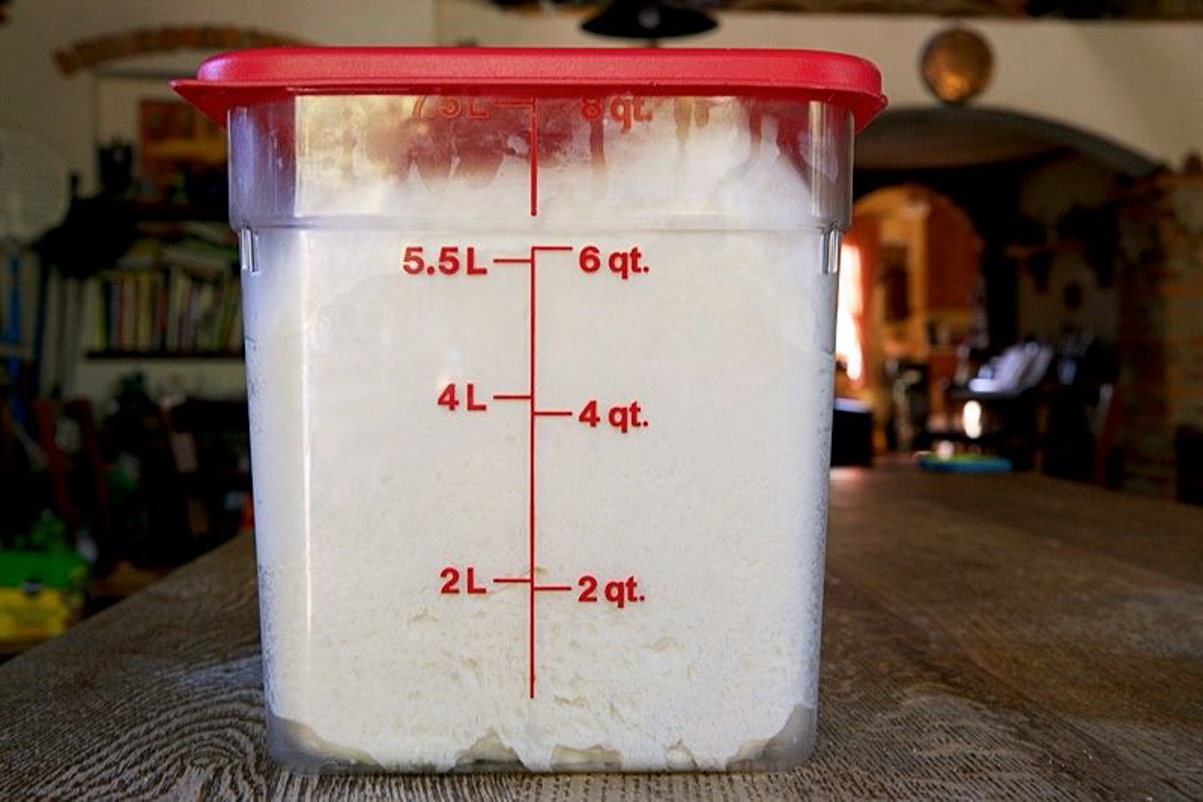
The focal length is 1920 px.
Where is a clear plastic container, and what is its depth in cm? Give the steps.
Location: (537, 397)
Edges: (531, 54), (549, 765)
Size in the image = √((549 − 531)² + (765 − 54)²) = 711 px
Physical size ≈ 23.1 cm
Distance = focal length × physical size / size in the image = 1920 × 23.1 / 711 = 62.4 cm
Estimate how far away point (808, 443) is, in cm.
62.7
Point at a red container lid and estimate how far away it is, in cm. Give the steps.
Location: (533, 77)
Edges: (172, 83), (875, 77)
Size in the image = √((875 − 172)² + (83 − 77)²) = 703 px
Physical size ≈ 22.7 cm
Distance = focal length × physical size / size in the image = 1920 × 22.7 / 703 = 62.0 cm
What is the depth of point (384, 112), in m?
0.621
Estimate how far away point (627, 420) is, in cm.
62.4
